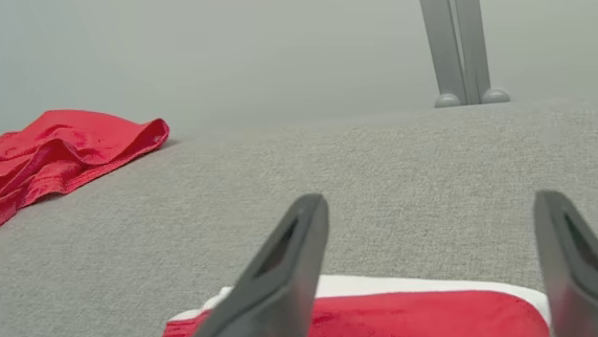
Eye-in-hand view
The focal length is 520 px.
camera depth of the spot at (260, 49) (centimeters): 79.8
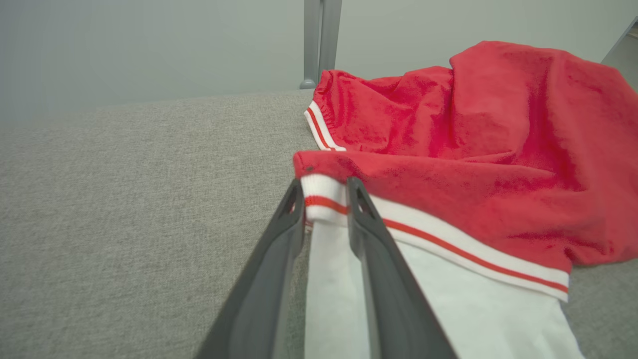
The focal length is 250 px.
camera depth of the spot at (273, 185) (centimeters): 17.1
